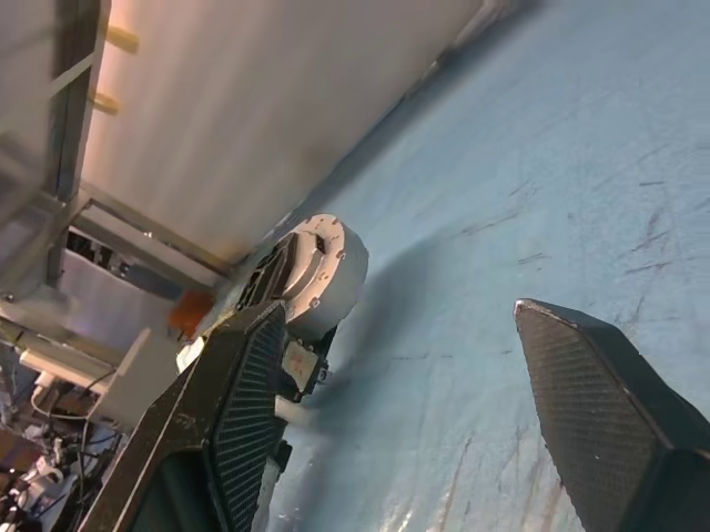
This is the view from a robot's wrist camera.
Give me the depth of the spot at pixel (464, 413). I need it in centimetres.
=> Looking through the camera, the spot at pixel (464, 413) is about 21.1 centimetres away.
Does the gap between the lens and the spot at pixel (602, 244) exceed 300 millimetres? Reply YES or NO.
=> NO
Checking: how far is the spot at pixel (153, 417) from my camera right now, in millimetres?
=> The spot at pixel (153, 417) appears at a camera distance of 67 millimetres.
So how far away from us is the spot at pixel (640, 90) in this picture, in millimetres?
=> Looking through the camera, the spot at pixel (640, 90) is about 233 millimetres away.
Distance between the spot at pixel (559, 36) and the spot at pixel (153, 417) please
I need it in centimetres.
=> Measured point to point, the spot at pixel (559, 36) and the spot at pixel (153, 417) are 40.2 centimetres apart.
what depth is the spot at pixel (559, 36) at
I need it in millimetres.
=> The camera is separated from the spot at pixel (559, 36) by 347 millimetres.
